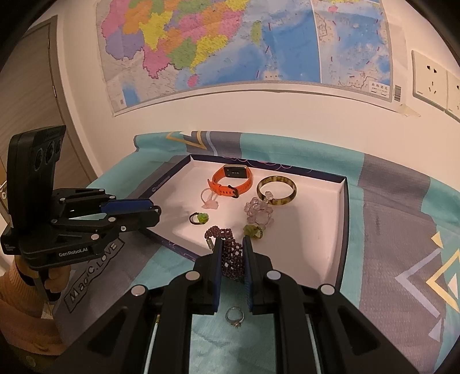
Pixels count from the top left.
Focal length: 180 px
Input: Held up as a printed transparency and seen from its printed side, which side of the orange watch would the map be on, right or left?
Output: left
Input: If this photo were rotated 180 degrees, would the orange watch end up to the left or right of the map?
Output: left
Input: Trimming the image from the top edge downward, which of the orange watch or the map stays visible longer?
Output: the orange watch
